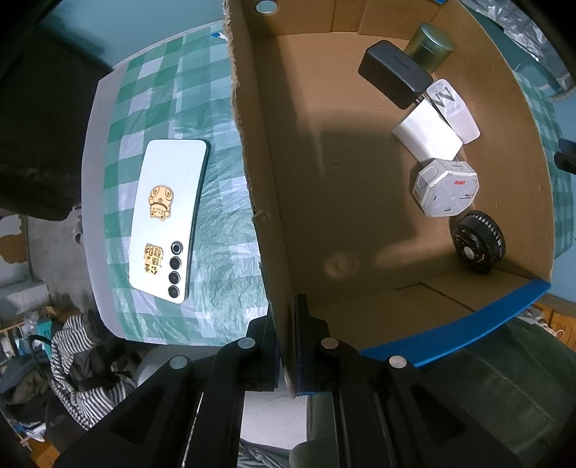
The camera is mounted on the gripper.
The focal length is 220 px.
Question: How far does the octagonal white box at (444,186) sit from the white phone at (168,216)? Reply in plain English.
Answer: The distance separating the white phone at (168,216) and the octagonal white box at (444,186) is roughly 24.9cm.

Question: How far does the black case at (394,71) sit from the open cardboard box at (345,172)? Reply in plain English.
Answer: The distance separating the open cardboard box at (345,172) and the black case at (394,71) is roughly 11.4cm.

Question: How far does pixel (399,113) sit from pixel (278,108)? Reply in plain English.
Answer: The distance separating pixel (278,108) and pixel (399,113) is roughly 12.4cm.

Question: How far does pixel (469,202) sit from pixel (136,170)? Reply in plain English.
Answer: The distance separating pixel (136,170) and pixel (469,202) is roughly 34.4cm.

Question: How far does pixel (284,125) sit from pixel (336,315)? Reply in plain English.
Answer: The distance separating pixel (336,315) and pixel (284,125) is roughly 17.1cm.

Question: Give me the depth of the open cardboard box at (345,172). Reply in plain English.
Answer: Looking through the camera, the open cardboard box at (345,172) is about 18.6cm away.

